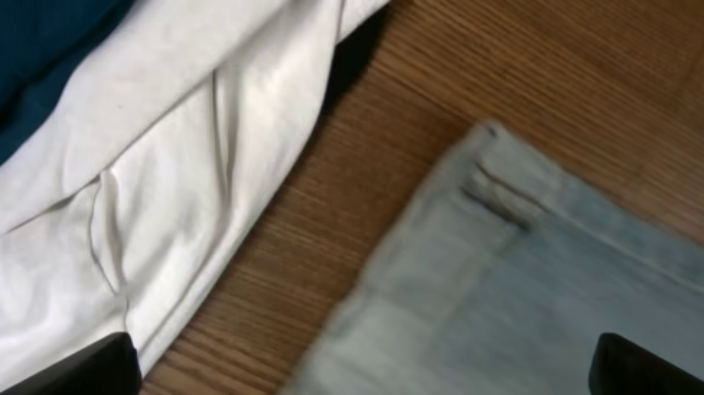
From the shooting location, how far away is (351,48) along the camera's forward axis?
180mm

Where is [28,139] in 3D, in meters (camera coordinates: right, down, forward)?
(-0.107, -0.019, 0.158)

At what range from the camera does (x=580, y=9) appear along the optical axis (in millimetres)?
189

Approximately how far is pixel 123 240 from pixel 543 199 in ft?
0.530

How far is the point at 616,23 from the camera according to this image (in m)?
0.192

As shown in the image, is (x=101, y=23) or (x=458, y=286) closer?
(x=101, y=23)

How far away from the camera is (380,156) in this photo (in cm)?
18.6

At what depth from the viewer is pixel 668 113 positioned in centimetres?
19.8

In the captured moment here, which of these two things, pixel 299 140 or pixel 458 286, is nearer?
pixel 299 140

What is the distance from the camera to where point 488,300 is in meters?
0.197

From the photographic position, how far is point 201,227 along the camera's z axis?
0.523 feet

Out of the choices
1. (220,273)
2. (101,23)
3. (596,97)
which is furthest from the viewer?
(596,97)

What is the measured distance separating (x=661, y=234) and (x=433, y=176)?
10.9 centimetres

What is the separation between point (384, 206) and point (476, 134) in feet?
0.157

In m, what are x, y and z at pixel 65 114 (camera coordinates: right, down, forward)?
(-0.093, -0.027, 0.155)

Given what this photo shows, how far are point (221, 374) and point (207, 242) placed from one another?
0.060m

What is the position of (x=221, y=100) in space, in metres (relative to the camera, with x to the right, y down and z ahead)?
(-0.044, -0.033, 0.161)

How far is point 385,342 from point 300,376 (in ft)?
0.122

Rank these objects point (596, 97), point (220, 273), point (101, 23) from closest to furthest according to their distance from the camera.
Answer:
point (101, 23)
point (220, 273)
point (596, 97)

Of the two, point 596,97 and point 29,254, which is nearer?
point 29,254

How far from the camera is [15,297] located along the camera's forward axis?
0.153 m

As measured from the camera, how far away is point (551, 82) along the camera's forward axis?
0.191 m

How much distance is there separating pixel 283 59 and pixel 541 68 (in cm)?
10.6
